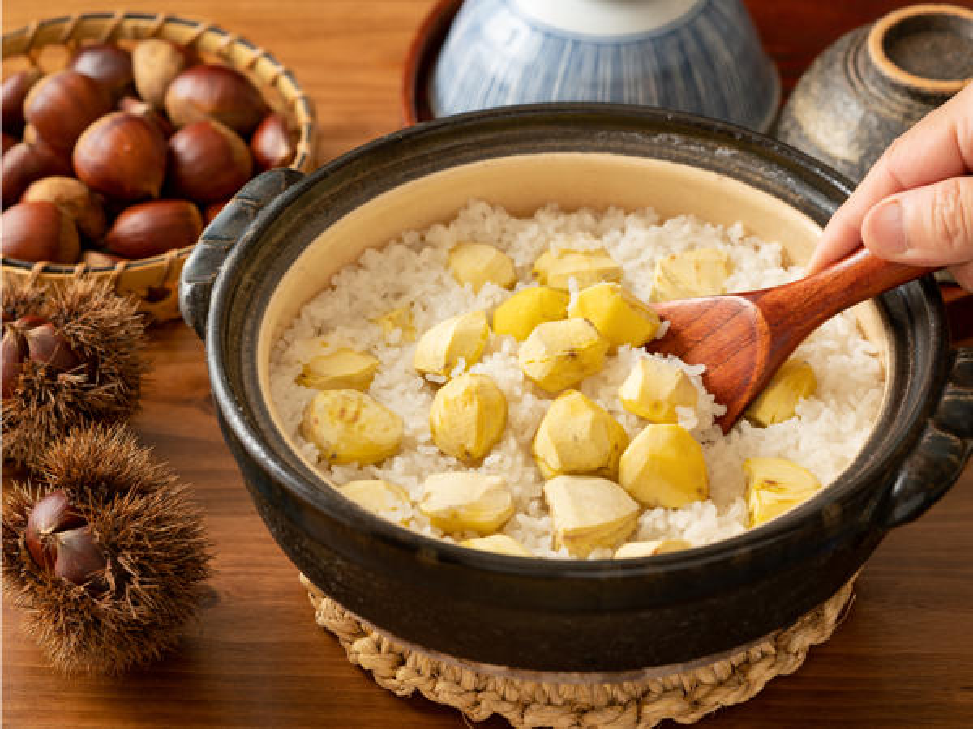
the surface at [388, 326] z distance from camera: 0.630m
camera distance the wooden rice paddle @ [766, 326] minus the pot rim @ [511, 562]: 0.098m
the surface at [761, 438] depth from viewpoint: 0.588m
